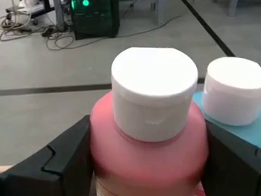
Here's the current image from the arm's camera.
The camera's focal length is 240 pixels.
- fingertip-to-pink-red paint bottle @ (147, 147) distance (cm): 2.6
